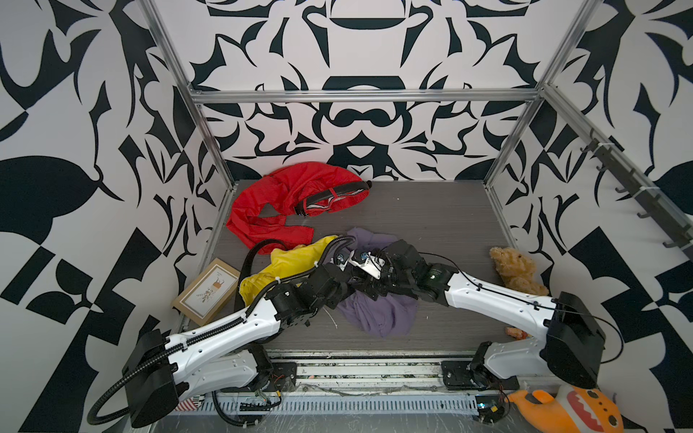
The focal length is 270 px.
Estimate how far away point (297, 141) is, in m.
1.106
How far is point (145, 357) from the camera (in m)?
0.417
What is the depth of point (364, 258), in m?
0.666
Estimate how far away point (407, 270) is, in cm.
61.2
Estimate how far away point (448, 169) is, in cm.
122.9
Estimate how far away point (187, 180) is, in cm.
96.6
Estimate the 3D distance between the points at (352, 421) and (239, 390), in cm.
30.9
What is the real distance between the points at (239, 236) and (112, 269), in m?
0.385
